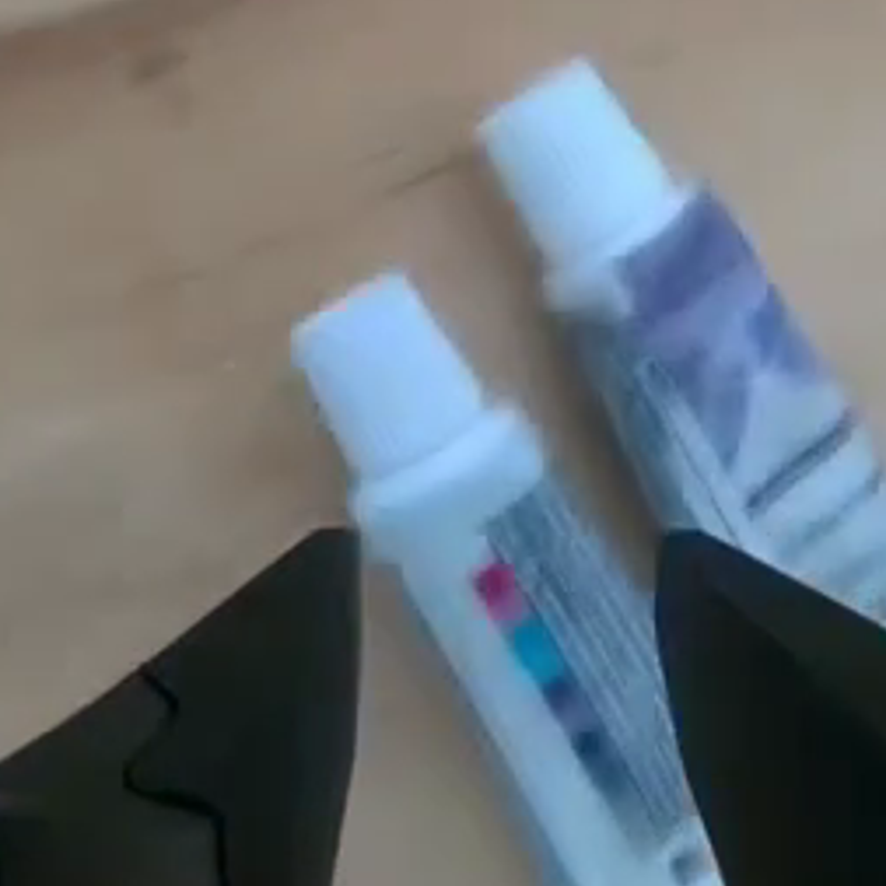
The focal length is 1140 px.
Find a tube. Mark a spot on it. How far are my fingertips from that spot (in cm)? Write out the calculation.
Where the fingertips would meet: at (517, 591), depth ≈ 11.0 cm
Tube: at (733, 418), depth ≈ 13.2 cm
Ahead = object depth − fingertip depth = 13.2 − 11.0 = 2.2 cm
Right of the fingertips ≈ 2.7 cm
Down from the fingertips ≈ -1.6 cm
Distance = √(ahead² + right² + down²) = √(2.2² + 2.7² + (-1.6)²) = 3.8 cm
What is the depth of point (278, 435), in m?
0.140
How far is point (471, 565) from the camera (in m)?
0.124
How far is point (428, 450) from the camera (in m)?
0.123
